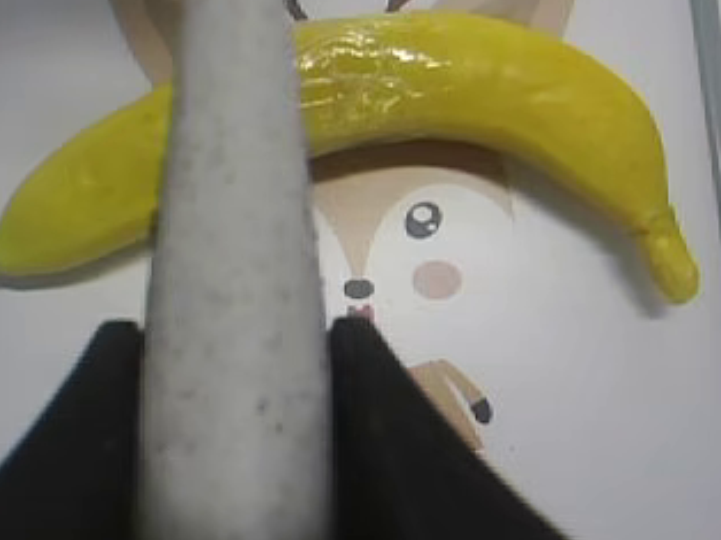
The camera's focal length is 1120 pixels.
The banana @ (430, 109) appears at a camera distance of 0.29 meters.
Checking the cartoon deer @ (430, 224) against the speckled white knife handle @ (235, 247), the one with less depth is the speckled white knife handle.
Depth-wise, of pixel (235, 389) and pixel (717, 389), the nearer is pixel (235, 389).
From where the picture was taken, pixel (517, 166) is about 0.32 meters away.
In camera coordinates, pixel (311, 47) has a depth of 0.29 meters.
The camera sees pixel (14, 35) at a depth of 0.32 meters.
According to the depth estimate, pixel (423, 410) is 0.10 meters from the camera.
